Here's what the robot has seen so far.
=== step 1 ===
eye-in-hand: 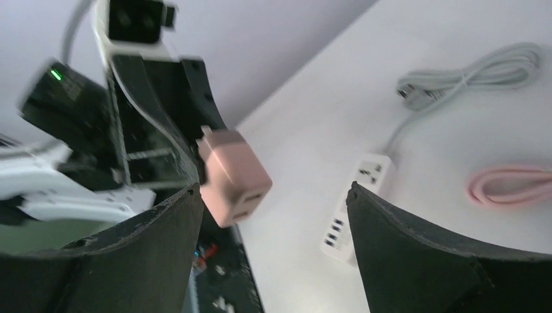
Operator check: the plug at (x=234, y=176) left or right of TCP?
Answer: Left.
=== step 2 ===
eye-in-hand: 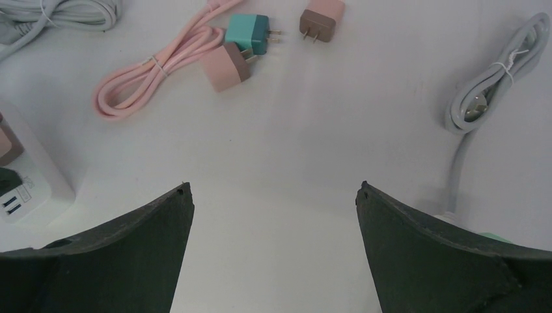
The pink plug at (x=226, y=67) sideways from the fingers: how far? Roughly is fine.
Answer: Left 6 cm.
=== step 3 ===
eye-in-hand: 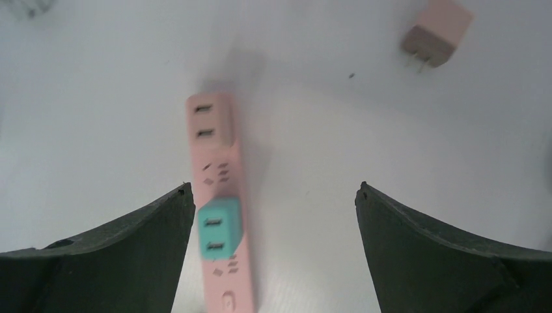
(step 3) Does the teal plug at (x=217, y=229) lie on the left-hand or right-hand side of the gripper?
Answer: Left.
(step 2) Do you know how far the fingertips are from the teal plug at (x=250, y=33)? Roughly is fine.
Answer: 23 cm.
